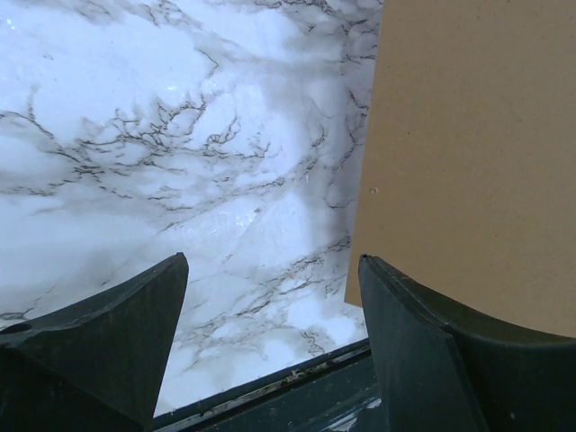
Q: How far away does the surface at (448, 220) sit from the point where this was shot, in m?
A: Roughly 0.229 m
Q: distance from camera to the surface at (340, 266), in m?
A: Roughly 0.333 m
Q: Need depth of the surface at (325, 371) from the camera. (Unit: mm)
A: Roughly 360 mm
